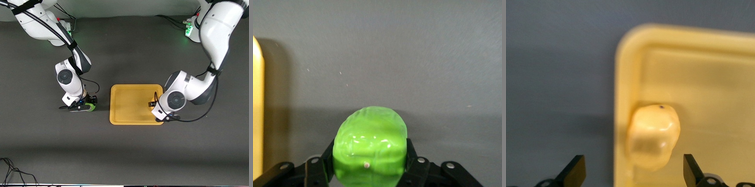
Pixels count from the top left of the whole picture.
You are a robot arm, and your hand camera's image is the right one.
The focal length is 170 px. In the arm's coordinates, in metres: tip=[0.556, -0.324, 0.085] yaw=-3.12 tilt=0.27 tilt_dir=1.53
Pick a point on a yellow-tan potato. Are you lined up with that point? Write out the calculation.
Yellow-tan potato: at (654, 136)
Going straight down, the gripper lands at: (636, 144)
Offset right in the picture ~ 0.021 m
Offset up in the picture ~ 0.012 m
Picture right, in the arm's axes = (cos(yaw), sin(yaw)) = (cos(-3.12), sin(-3.12)) = (-1.000, -0.022)
Picture up, in the arm's axes = (-sin(yaw), cos(yaw)) = (0.022, -1.000)
Move = offset right * picture right + offset up * picture up = 0.021 * (-1.000, -0.022) + 0.012 * (0.022, -1.000) = (-0.021, -0.012) m
Goal = tip + move = (0.556, -0.324) + (-0.021, -0.012) = (0.535, -0.336) m
Distance to move = sqrt((-0.021)**2 + (-0.012)**2) = 0.024 m
Lined up (within 0.02 m)? 0.024 >= 0.02, so no
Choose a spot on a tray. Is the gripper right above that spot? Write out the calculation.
Tray: at (722, 83)
Going straight down, the gripper lands at: (636, 144)
Offset right in the picture ~ 0.110 m
Offset up in the picture ~ 0.061 m
Picture right, in the arm's axes = (cos(yaw), sin(yaw)) = (cos(-3.12), sin(-3.12)) = (-1.000, -0.022)
Picture up, in the arm's axes = (-sin(yaw), cos(yaw)) = (0.022, -1.000)
Move = offset right * picture right + offset up * picture up = 0.110 * (-1.000, -0.022) + 0.061 * (0.022, -1.000) = (-0.109, -0.063) m
Goal = tip + move = (0.556, -0.324) + (-0.109, -0.063) = (0.447, -0.387) m
Distance to move = sqrt((-0.109)**2 + (-0.063)**2) = 0.126 m
Lined up (within 0.02 m)? 0.126 >= 0.02, so no
